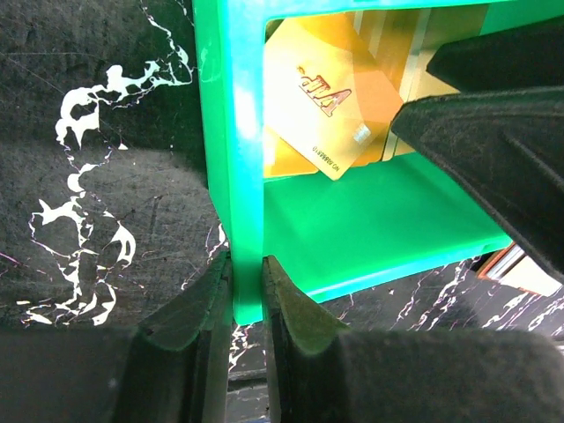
<question>Depth to the credit cards near x=317, y=106, please.</question>
<answer>Roughly 176mm from the viewpoint.</answer>
<question>Which has the lower depth value, the green bin near x=233, y=132 or point x=278, y=178?</question>
<answer>The green bin near x=233, y=132 is closest.</answer>
<question>If you measured from the camera, would point x=191, y=275 or point x=359, y=48 be closer?</question>
<answer>Should be point x=359, y=48.</answer>
